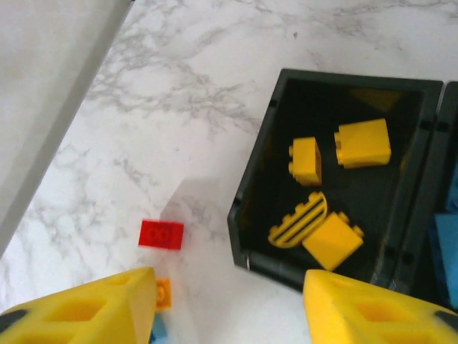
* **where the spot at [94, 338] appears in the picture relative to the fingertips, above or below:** below
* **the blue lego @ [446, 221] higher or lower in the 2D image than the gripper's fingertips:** higher
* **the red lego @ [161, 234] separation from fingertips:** 243 mm
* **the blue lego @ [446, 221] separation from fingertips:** 194 mm
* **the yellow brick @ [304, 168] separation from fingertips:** 170 mm
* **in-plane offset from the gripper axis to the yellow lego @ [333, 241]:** 85 mm to the right, 77 mm down
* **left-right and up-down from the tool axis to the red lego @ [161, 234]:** 80 mm to the left, 125 mm down
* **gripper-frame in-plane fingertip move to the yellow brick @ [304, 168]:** 63 mm to the right, 25 mm down
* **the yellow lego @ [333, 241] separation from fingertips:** 167 mm
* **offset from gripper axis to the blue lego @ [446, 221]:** 158 mm to the right, 45 mm down
